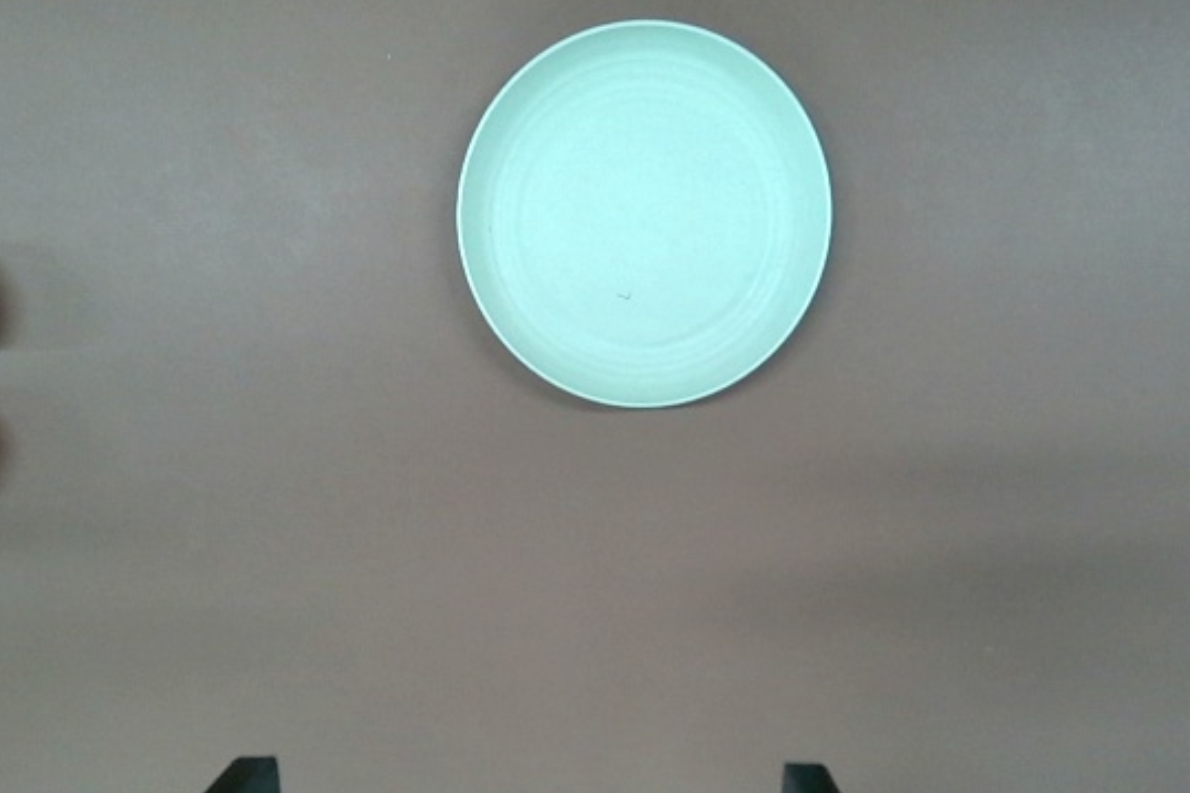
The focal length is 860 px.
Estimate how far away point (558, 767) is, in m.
0.62
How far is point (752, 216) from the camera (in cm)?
53.3
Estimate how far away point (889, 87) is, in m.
0.52
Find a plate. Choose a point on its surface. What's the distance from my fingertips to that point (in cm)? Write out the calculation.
Where the fingertips would meet: pixel (540, 780), depth ≈ 16.4 cm
Plate: pixel (646, 181), depth ≈ 53.1 cm
Forward = object depth - fingertip depth = 53.1 - 16.4 = 36.7 cm
Right of the fingertips ≈ 4.2 cm
Down from the fingertips ≈ -24.0 cm
Straight-line distance = √(forward² + right² + down²) = √(36.7² + 4.2² + (-24.0)²) = 44.1 cm
